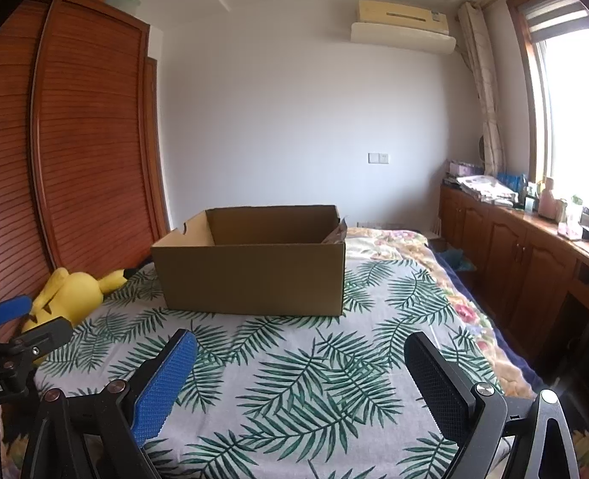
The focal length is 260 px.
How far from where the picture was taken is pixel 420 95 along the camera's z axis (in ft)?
5.87

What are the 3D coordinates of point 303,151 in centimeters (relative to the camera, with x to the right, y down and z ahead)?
(7.4, -72.5, 207.4)

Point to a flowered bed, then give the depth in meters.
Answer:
(393,239), 1.359 meters

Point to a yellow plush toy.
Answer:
[68,295]

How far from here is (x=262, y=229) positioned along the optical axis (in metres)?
0.59

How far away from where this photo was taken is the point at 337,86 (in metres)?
1.86

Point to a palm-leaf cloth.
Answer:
[307,358]

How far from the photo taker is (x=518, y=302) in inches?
39.17

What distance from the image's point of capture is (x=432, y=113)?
182.7 centimetres

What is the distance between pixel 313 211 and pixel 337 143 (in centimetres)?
166.0

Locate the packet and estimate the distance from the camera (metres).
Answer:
[340, 230], 0.381 metres

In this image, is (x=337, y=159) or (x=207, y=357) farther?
(x=337, y=159)

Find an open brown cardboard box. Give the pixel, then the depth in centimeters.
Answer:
(252, 277), 37.3 centimeters

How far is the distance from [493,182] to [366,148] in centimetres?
104.7

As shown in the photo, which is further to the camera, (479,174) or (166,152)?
(166,152)

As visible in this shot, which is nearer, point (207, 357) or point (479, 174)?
point (207, 357)

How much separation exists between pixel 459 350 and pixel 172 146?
249.9 cm

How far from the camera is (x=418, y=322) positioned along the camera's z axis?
354mm

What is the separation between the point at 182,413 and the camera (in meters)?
0.22

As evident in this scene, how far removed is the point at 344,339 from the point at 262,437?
179 mm

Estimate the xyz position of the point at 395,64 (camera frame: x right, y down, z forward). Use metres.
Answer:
(0.827, -1.489, 1.725)

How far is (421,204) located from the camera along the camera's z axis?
2.11 m
